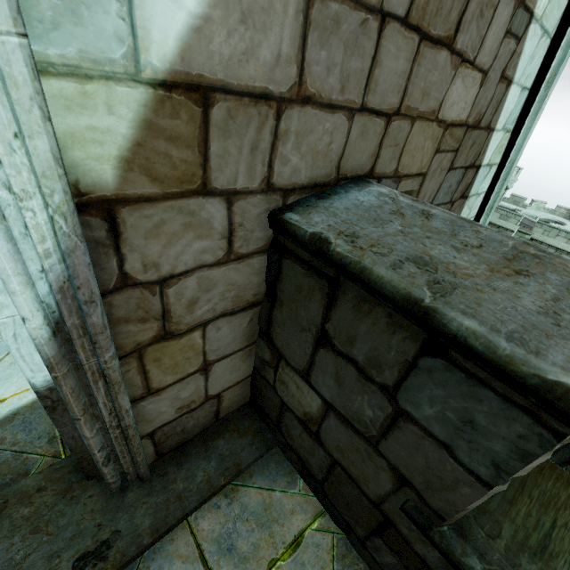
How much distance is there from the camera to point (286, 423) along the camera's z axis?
1.82 m

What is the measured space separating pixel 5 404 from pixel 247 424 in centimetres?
168

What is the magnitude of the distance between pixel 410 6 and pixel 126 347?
6.12ft

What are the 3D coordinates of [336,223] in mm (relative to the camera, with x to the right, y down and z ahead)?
(219, -265, 1221)

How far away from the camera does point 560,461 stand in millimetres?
15195

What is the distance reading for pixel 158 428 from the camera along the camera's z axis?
5.35 ft

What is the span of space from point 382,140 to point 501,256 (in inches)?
35.5

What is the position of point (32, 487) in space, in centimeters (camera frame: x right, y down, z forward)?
(-142, 114, 160)

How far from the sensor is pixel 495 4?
1578 mm

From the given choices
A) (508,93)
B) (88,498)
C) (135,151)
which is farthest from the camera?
(508,93)

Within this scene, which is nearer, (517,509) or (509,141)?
(517,509)

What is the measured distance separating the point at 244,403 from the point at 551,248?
18.3 m

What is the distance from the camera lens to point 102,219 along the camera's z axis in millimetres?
873

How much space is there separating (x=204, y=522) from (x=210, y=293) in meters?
1.37

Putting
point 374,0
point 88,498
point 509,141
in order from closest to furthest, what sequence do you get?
point 374,0 → point 88,498 → point 509,141

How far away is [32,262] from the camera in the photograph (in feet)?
2.68

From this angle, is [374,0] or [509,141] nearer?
[374,0]

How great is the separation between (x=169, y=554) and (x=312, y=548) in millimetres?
778

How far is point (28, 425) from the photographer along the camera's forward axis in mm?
1906

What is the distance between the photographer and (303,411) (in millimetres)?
1637

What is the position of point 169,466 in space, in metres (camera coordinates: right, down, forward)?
(-0.73, 1.14, 1.79)

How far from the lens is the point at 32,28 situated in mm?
594

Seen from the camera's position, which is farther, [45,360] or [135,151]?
[45,360]
